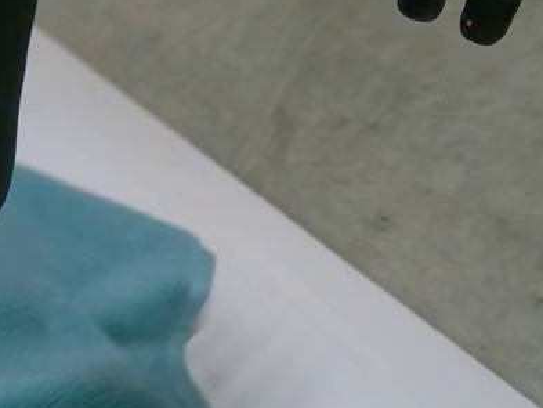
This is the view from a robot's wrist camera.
The image puts the point at (194, 133) at a depth of 790 mm.
The estimated depth of the point at (263, 340) from the camera is 556 mm.
Given the point at (308, 104) and the point at (49, 47), the farther one from the lens is the point at (49, 47).
For the point at (235, 177) versus the point at (480, 60), closer to the camera is the point at (480, 60).
The point at (149, 172) sits 677 mm from the camera.
